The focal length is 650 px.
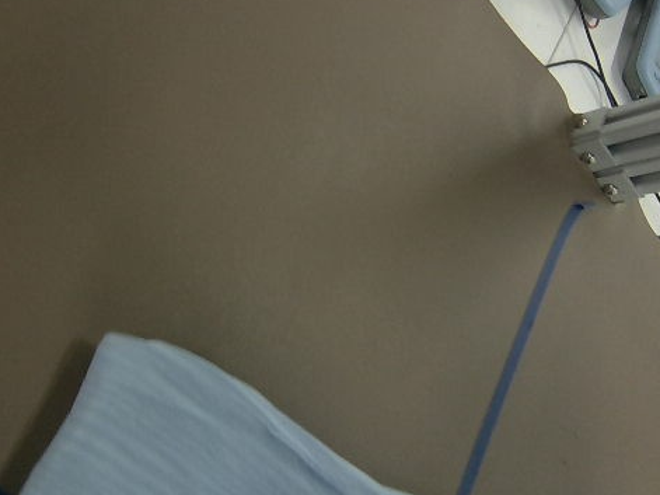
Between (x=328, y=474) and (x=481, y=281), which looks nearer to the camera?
(x=328, y=474)

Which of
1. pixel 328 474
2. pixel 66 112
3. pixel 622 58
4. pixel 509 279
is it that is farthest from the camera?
pixel 622 58

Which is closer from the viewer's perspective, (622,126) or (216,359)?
(216,359)

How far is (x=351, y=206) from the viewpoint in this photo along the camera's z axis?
34.9 centimetres

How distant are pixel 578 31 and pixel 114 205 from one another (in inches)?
24.23

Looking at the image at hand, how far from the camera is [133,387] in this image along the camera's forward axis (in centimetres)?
26.0

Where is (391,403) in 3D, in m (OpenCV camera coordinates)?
(0.032, 0.081, 0.349)

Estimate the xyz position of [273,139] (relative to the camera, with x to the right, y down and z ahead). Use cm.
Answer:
(-2.8, -5.4, 32.4)

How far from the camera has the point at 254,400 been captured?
29.6 centimetres

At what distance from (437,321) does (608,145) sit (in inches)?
7.83

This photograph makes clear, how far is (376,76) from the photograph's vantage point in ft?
1.23

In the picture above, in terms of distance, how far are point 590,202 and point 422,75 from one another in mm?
179

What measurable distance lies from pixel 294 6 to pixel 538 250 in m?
0.23

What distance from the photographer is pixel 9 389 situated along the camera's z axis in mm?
236

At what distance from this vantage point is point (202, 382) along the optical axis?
280 millimetres

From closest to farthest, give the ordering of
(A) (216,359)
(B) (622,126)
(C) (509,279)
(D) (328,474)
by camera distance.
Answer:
1. (A) (216,359)
2. (D) (328,474)
3. (C) (509,279)
4. (B) (622,126)

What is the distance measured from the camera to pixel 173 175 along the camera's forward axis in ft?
0.94

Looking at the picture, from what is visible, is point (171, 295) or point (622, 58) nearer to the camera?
point (171, 295)

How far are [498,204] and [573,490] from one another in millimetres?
189

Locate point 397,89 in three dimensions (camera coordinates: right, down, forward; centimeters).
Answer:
(4.0, -9.3, 38.3)

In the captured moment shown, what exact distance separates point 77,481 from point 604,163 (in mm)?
400

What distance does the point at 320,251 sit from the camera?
1.092 feet

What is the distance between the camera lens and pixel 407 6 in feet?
1.30
